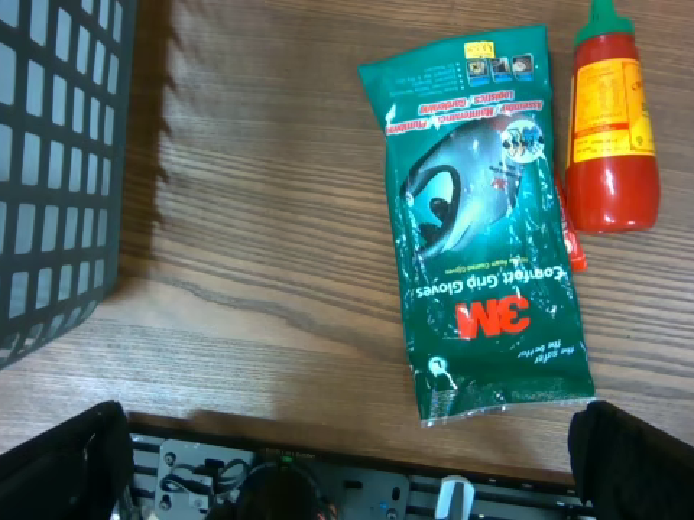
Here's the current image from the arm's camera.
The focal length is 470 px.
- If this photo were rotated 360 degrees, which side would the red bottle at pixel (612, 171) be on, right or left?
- right
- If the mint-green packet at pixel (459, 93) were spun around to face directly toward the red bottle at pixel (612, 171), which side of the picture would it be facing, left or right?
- right
